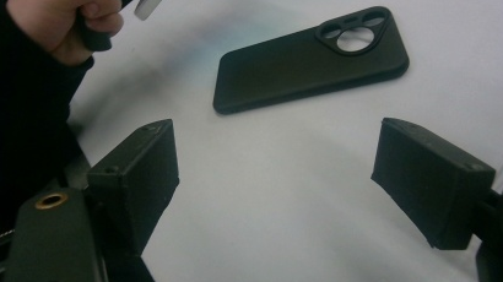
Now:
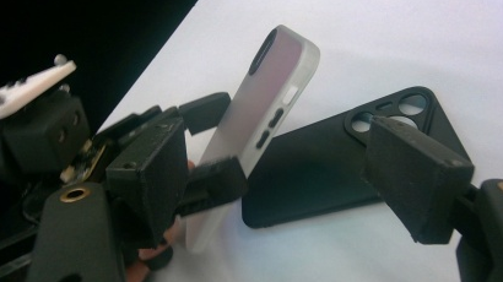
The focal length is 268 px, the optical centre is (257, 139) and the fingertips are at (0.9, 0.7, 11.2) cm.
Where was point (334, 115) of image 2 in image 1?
[305, 29]
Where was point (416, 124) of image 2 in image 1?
[374, 33]
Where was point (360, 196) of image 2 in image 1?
[326, 82]
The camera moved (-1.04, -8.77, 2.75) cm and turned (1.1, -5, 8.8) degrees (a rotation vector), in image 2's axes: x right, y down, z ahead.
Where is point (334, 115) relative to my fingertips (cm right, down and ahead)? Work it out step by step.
Match in image 1: (305, 29)
Lens distortion: small
With the camera's turn undone = (305, 29) rotated by (-1.1, 5, -8.8) degrees = (312, 25)
Disparity in y = 25 - 115 = -90 px
Pixels from centre = 25 - 139 = -114 px
Depth = (focal length * move down - pixels from centre * move ahead) / disparity = (268 * (-8.77) - (-114) * 2.75) / (-90) = (-2350.36 - (-313.5)) / (-90) = -2036.86 / (-90) = 22.6 cm
Right of the camera = (x - centre x) * depth / focal length = (334 - 257) * 22.6 / 268 = 6.5 cm
Down from the camera = (y - centre y) * depth / focal length = (115 - 139) * 22.6 / 268 = -2.0 cm
Offset = (right, down, depth) - fingertips = (6.5, -2.0, 22.6) - (0.9, 0.7, 11.2) = (5.6, -2.7, 11.4) cm
Is that point where the fingertips would close? no
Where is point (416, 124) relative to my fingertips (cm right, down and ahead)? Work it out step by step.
Match in image 1: (374, 33)
Lens distortion: small
With the camera's turn undone = (374, 33) rotated by (-1.1, 5, -8.8) degrees = (384, 16)
Disparity in y = 16 - 124 = -108 px
Pixels from centre = 16 - 139 = -123 px
Depth = (focal length * move down - pixels from centre * move ahead) / disparity = (268 * (-8.77) - (-123) * 2.75) / (-108) = (-2350.36 - (-338.25)) / (-108) = -2012.11 / (-108) = 18.6 cm
Right of the camera ≈ 11.2 cm
Down from the camera ≈ -1.1 cm
Offset = (right, down, depth) - fingertips = (11.2, -1.1, 18.6) - (0.9, 0.7, 11.2) = (10.3, -1.8, 7.4) cm
Is that point where the fingertips would close? no
